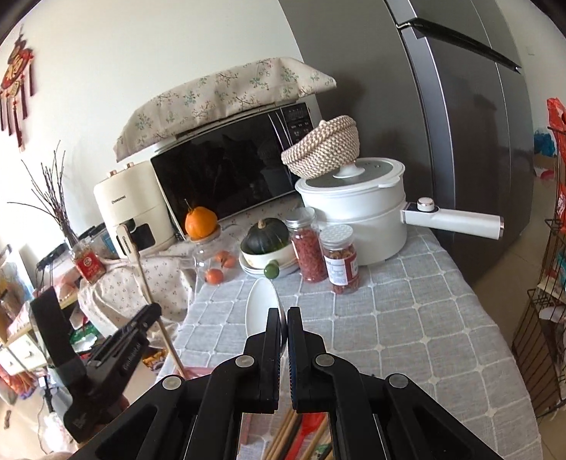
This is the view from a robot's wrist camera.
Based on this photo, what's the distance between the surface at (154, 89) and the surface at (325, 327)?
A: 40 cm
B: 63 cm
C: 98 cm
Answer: C
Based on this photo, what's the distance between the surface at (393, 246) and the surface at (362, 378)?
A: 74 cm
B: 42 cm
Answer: B
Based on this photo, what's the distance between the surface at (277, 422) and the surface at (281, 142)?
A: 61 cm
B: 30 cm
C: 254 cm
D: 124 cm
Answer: A
